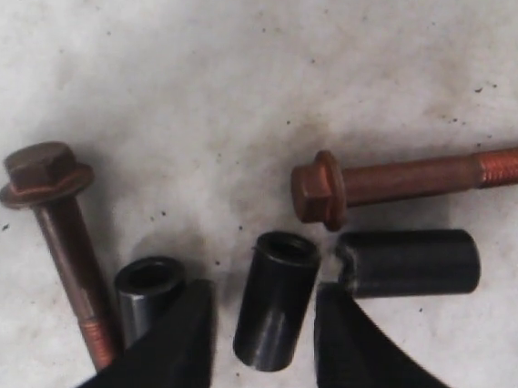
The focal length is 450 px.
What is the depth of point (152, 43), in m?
0.10
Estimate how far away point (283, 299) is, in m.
0.12
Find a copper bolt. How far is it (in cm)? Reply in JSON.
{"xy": [325, 188], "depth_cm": 10.6}
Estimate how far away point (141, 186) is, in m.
0.12
